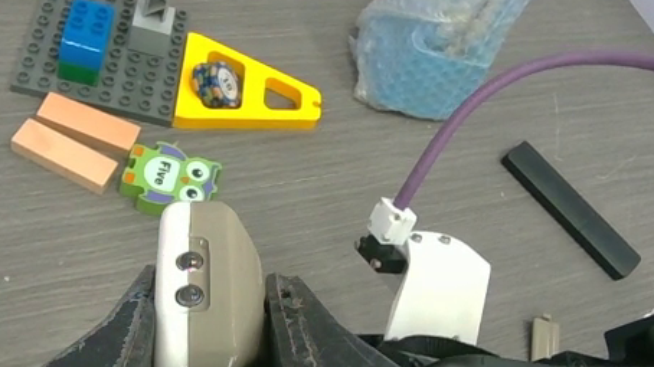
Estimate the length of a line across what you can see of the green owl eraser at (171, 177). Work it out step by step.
Actual size ~ 5.3 cm
Edge pixels: (158, 215), (181, 151)
Size in the image = sqrt((181 - 158)**2 + (215 - 151)**2) = 68 px
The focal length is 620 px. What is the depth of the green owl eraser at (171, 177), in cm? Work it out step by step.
Depth = focal length * actual size / size in the image = 620 * 5.3 / 68 = 48.3 cm
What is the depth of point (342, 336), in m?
0.10
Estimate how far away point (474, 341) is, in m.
0.32
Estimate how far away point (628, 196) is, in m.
0.62
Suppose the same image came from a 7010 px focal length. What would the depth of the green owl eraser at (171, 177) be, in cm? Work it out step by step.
Depth = focal length * actual size / size in the image = 7010 * 5.3 / 68 = 546.4 cm
